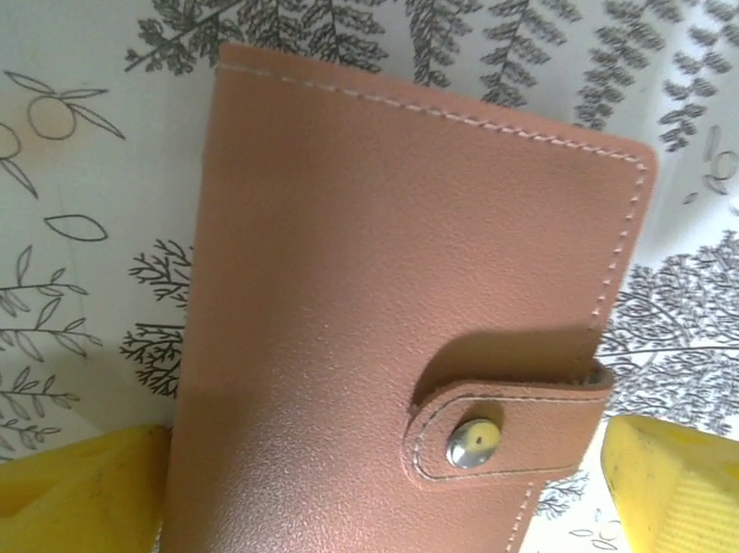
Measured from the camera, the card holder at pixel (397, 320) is 7.4 centimetres away.
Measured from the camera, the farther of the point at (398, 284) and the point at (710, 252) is the point at (710, 252).
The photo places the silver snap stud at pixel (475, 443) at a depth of 7.9 centimetres.
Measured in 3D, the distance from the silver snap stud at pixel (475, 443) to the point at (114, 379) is 6.8 centimetres.
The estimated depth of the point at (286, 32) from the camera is 7.6 centimetres.
